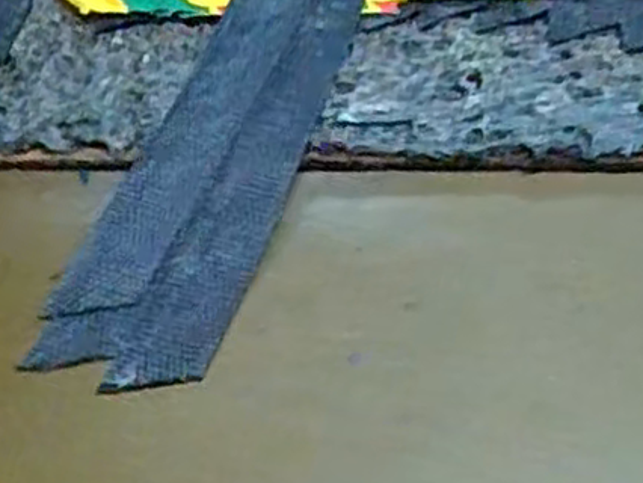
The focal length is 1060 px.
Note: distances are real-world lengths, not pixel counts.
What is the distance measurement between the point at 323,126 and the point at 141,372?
0.116 meters

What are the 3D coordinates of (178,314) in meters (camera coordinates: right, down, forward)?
(-0.042, 0.021, 0.306)

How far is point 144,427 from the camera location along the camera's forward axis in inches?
10.81

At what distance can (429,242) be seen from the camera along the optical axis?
32.5cm

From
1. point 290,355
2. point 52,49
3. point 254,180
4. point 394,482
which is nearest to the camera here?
point 394,482

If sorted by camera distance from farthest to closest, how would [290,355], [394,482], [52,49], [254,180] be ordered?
[52,49] → [254,180] → [290,355] → [394,482]

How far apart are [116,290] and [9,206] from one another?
0.060 meters

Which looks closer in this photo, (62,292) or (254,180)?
(62,292)

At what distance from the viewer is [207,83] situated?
0.376m

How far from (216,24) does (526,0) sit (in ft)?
0.387

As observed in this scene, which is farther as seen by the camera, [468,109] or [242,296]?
[468,109]

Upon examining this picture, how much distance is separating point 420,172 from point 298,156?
41 mm

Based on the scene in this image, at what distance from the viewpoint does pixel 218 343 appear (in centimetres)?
29.8

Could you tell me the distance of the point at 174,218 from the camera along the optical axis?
33.6 centimetres

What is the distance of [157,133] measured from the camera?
360mm

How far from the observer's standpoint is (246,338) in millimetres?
300

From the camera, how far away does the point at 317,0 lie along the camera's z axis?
0.411 m

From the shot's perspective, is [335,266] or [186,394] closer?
[186,394]

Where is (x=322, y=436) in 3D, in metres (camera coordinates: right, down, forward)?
(0.000, 0.050, 0.272)

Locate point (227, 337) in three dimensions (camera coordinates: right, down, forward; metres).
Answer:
(-0.027, 0.027, 0.300)

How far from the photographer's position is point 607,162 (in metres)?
0.351

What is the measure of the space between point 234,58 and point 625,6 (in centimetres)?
14.8

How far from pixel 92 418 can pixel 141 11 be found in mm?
190
